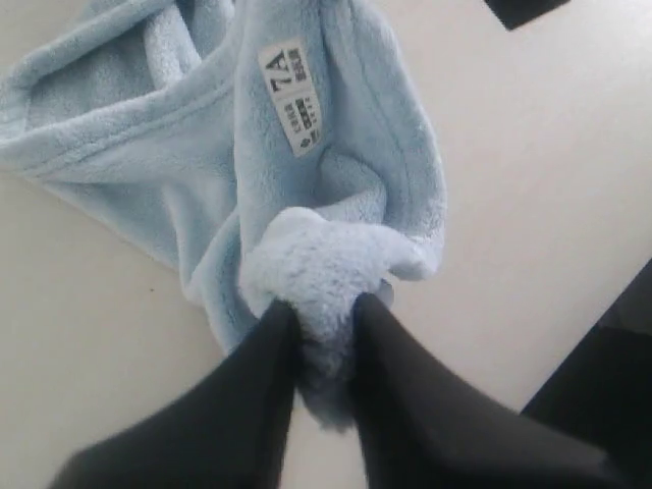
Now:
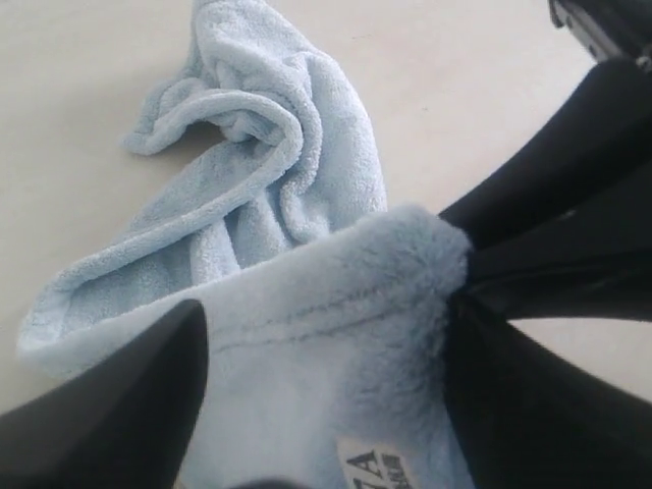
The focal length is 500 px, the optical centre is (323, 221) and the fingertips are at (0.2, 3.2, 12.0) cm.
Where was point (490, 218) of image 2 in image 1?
out of view
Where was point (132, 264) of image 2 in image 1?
[87, 56]
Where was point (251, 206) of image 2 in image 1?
out of view
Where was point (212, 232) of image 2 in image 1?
[165, 18]
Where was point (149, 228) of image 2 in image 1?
[97, 14]
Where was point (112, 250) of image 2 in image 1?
[63, 40]
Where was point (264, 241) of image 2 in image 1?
[221, 29]
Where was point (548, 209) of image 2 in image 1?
out of view
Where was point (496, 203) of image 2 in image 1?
out of view
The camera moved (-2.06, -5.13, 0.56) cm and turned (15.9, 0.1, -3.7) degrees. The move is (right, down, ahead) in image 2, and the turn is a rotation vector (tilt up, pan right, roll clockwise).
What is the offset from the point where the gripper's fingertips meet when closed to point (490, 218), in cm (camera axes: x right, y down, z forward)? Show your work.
Same point in image 1: out of view, so can't triangulate
Depth ~ 11.1 cm
Right of the camera = (x - centre x) * depth / focal length = (490 - 323) * 11.1 / 500 = 3.7 cm
Down from the camera = (y - centre y) * depth / focal length = (218 - 221) * 11.1 / 500 = -0.1 cm
Offset = (right, down, depth) - fingertips = (3.7, -0.1, 11.1) - (0.2, 3.2, 12.0) = (3.5, -3.3, -0.9) cm
Between the fingers? no
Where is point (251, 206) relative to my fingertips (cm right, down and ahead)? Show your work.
Same point in image 1: out of view, so can't triangulate
Depth ~ 36.4 cm
Right of the camera = (x - centre x) * depth / focal length = (251 - 323) * 36.4 / 500 = -5.2 cm
Down from the camera = (y - centre y) * depth / focal length = (206 - 221) * 36.4 / 500 = -1.1 cm
Offset = (right, down, depth) - fingertips = (-5.2, -1.1, 36.4) - (0.2, 3.2, 12.0) = (-5.4, -4.3, 24.4) cm
Between the fingers? no
